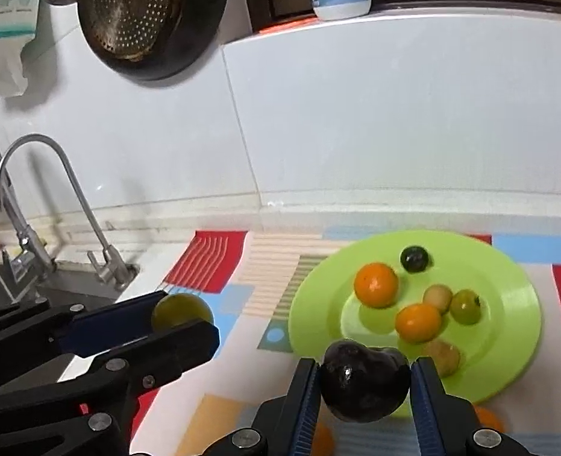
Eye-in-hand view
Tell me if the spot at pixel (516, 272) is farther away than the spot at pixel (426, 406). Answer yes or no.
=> yes
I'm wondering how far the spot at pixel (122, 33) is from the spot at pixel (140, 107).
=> ~0.118 m
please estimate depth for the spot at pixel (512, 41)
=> ~0.256 m
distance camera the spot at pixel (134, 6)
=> ~0.330 m
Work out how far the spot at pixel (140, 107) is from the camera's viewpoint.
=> ~0.457 m
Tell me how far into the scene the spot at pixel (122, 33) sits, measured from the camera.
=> ~0.355 m
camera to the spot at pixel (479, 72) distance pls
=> ~0.286 m
